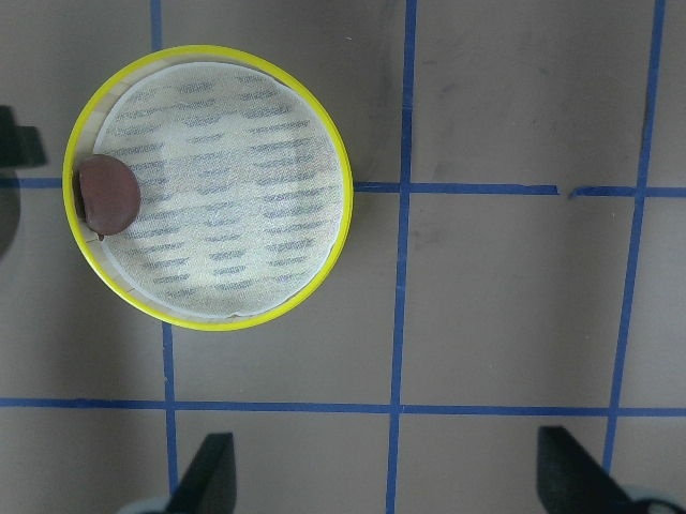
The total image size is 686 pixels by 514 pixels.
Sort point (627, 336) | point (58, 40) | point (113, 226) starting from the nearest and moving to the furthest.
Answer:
point (113, 226)
point (58, 40)
point (627, 336)

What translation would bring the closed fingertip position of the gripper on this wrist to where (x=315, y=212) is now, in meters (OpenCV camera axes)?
(-0.039, -0.095, 0.254)

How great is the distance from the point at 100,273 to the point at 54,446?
0.283 metres

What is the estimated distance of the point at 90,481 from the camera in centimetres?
55.5

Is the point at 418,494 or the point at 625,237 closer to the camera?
the point at 625,237

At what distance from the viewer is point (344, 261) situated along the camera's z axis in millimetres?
511

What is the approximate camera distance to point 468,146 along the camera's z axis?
49.1cm

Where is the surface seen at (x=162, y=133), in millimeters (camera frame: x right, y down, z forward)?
(-153, -99, 404)

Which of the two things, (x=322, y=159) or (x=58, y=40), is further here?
(x=58, y=40)

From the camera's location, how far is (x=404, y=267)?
51.2cm

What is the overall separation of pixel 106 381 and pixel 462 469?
0.402m

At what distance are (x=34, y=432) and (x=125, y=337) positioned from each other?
0.512 feet

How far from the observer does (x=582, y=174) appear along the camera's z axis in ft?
1.628

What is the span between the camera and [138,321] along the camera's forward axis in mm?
522

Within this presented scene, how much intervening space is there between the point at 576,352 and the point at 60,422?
56.6cm

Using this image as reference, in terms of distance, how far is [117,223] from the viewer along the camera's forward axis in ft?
1.253

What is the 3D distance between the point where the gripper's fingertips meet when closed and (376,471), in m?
0.435

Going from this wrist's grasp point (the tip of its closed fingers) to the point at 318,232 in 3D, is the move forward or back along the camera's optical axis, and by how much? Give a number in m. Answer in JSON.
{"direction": "forward", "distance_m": 0.257}

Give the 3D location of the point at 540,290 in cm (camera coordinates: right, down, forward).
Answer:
(20.0, 3.9, 51.7)

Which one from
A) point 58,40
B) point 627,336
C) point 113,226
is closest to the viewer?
point 113,226

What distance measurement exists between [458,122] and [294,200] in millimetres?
190

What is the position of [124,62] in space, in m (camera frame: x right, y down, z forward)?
(-0.217, -0.185, 0.477)

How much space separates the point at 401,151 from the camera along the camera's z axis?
49.2 cm

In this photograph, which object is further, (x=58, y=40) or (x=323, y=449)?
(x=323, y=449)

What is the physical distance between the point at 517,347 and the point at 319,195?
0.278 m

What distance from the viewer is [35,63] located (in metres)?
0.477

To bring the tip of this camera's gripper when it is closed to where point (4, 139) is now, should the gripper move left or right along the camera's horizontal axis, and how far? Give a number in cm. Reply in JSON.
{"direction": "left", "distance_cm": 16.6}
